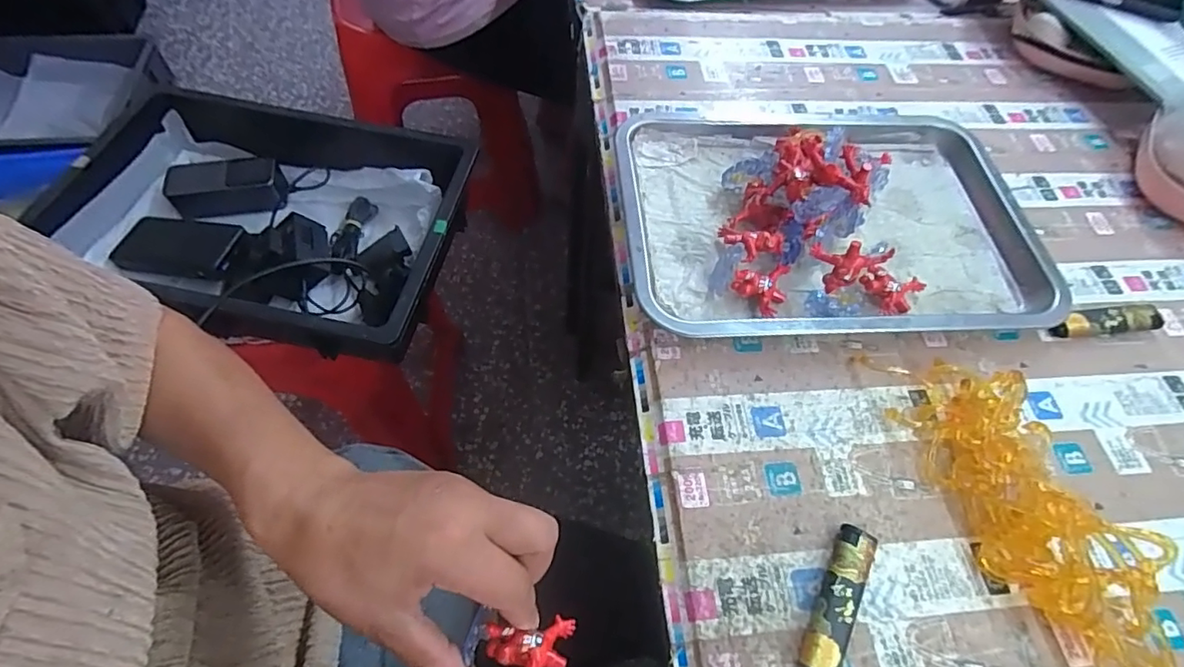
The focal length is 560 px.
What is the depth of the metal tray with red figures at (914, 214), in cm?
41.2
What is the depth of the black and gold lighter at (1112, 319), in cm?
39.6
